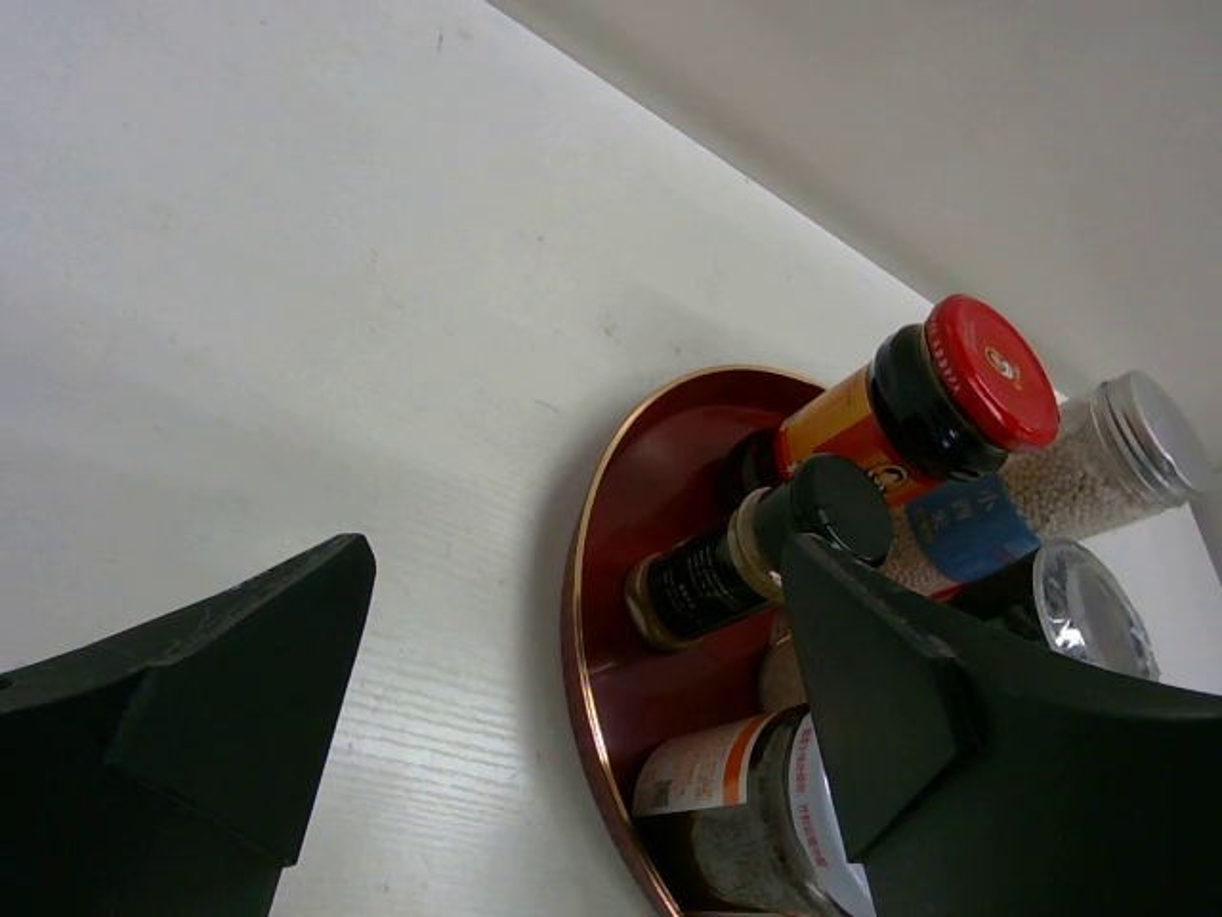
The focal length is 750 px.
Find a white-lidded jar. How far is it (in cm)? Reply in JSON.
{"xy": [1127, 459], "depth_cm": 29.4}
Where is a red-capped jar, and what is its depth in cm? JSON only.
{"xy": [951, 396], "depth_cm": 26.2}
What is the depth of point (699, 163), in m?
0.50
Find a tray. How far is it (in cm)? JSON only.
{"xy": [634, 696], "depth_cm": 28.8}
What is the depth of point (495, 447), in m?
0.31
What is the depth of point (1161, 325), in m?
0.62
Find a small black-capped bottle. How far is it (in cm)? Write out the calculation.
Position in the image: (690, 591)
Edge pixels: (737, 509), (776, 600)
Apparent span = √((776 − 737)² + (600 − 509)²) = 99 px
Physical span ≈ 3.3 cm
Distance = focal length × physical span / apparent span = 750 × 3.3 / 99 = 25.0 cm
